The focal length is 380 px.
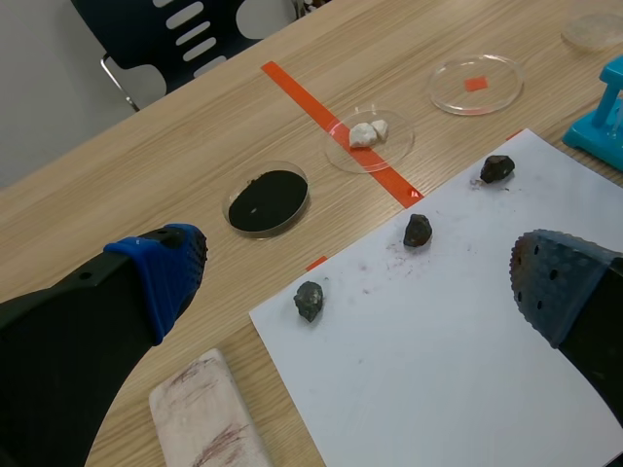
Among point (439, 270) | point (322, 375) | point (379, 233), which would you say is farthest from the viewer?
point (379, 233)

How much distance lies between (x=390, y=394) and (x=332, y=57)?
41.4cm

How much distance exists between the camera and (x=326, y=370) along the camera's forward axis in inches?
10.78

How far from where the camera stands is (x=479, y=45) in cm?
43.0

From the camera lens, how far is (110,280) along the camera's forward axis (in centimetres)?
7.7

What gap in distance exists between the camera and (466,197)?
0.323 metres

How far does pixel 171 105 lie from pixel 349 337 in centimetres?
42.0

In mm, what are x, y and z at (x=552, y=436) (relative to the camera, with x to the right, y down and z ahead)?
(138, 114, 220)

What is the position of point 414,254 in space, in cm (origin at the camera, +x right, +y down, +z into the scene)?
(7.9, 1.1, 30.7)

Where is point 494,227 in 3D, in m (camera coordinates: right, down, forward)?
(0.142, -0.011, 0.302)

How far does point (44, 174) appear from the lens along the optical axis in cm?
51.3

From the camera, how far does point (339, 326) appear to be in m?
0.290

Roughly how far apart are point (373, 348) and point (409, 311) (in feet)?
0.126

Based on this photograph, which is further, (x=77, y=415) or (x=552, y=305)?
(x=552, y=305)

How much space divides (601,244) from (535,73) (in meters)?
0.206

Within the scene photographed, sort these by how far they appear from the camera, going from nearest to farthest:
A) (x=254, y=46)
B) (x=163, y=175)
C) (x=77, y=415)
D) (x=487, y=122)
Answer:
(x=77, y=415)
(x=487, y=122)
(x=163, y=175)
(x=254, y=46)

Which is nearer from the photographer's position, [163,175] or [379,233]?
[379,233]

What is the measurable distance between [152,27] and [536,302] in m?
1.152

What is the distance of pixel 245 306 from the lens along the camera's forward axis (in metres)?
0.320

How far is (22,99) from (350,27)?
0.968 meters

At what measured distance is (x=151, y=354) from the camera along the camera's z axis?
317mm

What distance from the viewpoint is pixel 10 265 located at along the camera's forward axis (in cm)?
42.7

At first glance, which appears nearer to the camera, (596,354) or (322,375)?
(596,354)
